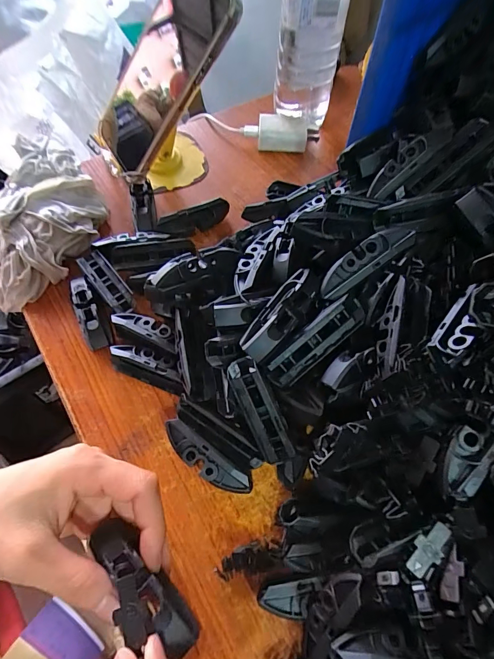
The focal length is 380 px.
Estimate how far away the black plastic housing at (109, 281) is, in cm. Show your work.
Edges: (85, 254), (129, 310)
True span ≈ 6.1 cm
Span in the image = √((129 - 85)² + (310 - 254)²) = 71 px
Distance from the camera = focal length · true span / span in the image = 380 · 6.1 / 71 = 32.6 cm
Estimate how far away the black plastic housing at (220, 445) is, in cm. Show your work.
Edges: (168, 420), (251, 489)
True span ≈ 7.5 cm
Span in the image = √((251 - 168)² + (489 - 420)²) = 108 px
Distance from the camera = focal length · true span / span in the image = 380 · 7.5 / 108 = 26.4 cm
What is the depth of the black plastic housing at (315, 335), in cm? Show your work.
Edges: (270, 381), (359, 302)
True span ≈ 7.4 cm
Span in the image = √((359 - 270)² + (381 - 302)²) = 119 px
Distance from the camera = focal length · true span / span in the image = 380 · 7.4 / 119 = 23.6 cm
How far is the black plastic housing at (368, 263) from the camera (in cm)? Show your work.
Edges: (320, 294), (414, 229)
True span ≈ 7.3 cm
Span in the image = √((414 - 320)² + (294 - 229)²) = 114 px
Distance from the camera = focal length · true span / span in the image = 380 · 7.3 / 114 = 24.3 cm
